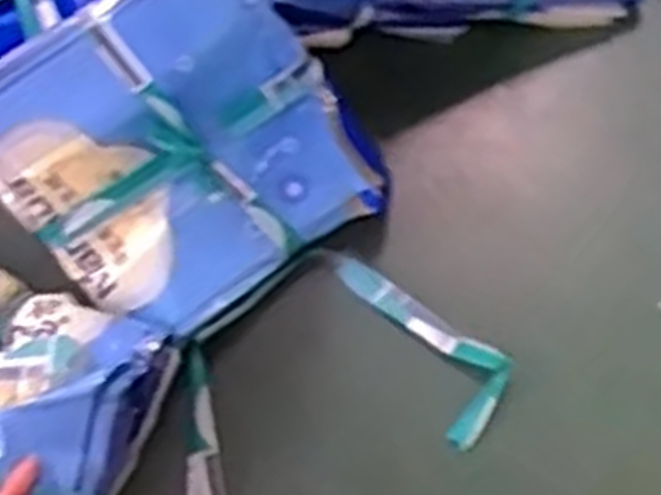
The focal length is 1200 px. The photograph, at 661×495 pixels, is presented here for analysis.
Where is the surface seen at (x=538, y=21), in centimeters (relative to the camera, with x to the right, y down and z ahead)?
(15.8, -17.2, 91.3)

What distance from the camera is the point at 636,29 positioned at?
92.9 cm

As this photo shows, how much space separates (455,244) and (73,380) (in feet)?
0.954

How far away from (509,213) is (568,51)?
0.150 metres

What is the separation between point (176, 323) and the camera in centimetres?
80.3

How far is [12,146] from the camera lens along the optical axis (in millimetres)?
779

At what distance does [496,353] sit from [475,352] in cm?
1.4

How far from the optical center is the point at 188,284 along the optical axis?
0.811m

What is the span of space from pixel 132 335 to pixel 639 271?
1.183ft

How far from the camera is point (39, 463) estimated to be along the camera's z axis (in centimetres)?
75.4

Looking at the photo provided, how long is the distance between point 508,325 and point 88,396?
0.294m

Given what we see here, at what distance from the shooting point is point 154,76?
2.546 ft

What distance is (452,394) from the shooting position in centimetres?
81.2

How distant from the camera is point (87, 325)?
773 millimetres

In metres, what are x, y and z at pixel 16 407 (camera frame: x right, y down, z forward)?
(-0.197, 0.101, 0.758)

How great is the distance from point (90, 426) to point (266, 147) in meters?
0.217

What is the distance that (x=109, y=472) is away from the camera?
0.762 meters

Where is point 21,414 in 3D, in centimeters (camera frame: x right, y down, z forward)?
(-19.4, 10.5, 75.7)
